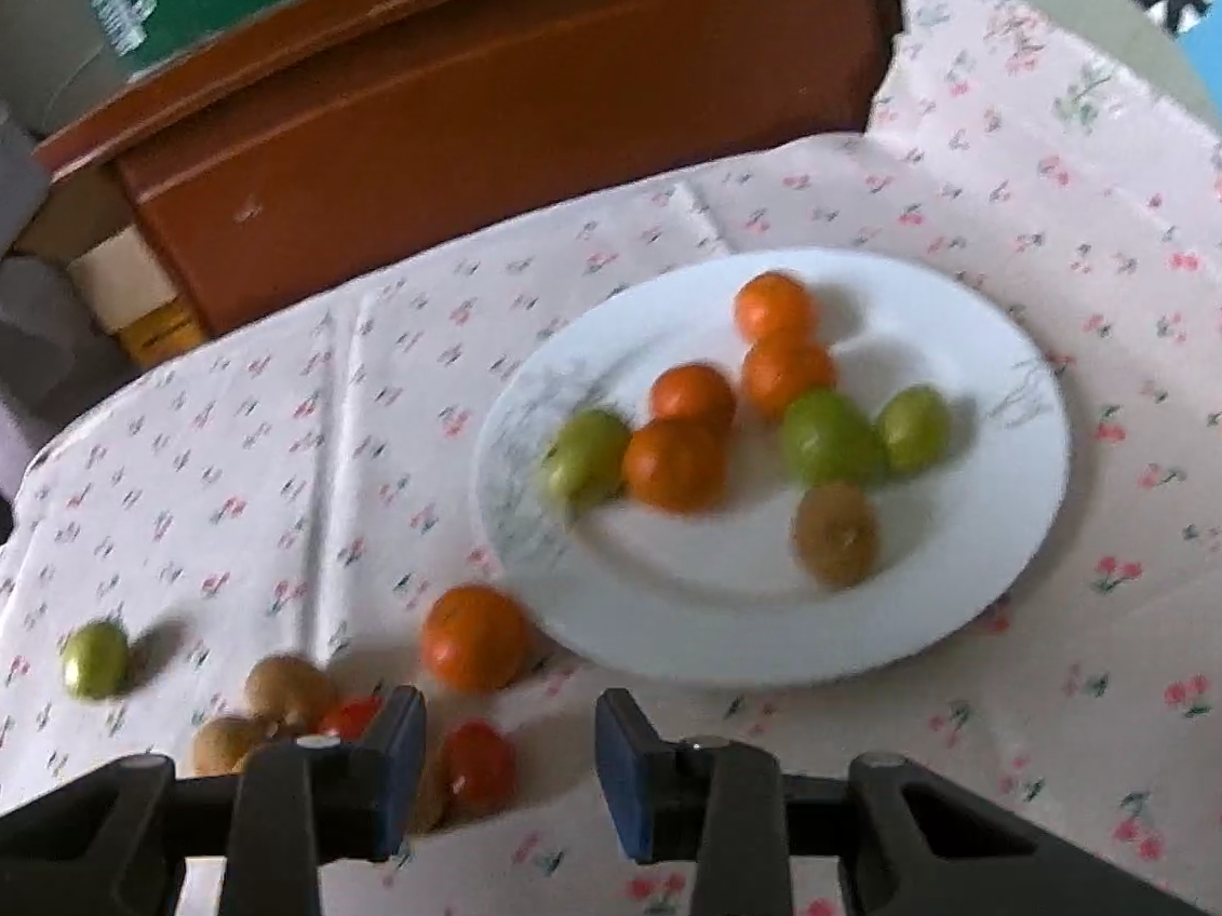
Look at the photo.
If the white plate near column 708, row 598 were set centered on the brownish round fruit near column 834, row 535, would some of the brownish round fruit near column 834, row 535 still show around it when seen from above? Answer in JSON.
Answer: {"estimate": "no"}
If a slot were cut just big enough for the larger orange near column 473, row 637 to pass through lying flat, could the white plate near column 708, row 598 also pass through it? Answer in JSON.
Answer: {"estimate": "no"}
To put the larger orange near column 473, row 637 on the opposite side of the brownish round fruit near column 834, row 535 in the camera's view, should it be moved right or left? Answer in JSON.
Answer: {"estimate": "right"}
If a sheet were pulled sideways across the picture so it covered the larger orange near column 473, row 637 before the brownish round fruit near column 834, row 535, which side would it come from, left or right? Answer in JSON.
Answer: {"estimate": "left"}
